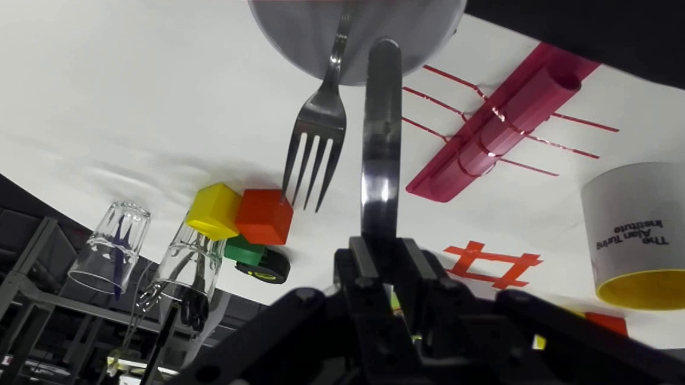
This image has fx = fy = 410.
how long is the slim silver metal knife
Answer:
Roughly 79mm
To pick up the slim silver metal knife, how wide is it across?
Answer:
Roughly 15mm
Can you estimate how far the shiny metal fork @ (321,117) is from the slim silver metal knife @ (382,138)?
Answer:
Roughly 46mm
Please tell me the depth of the slim silver metal knife as seen from the camera.
Answer:
Roughly 161mm
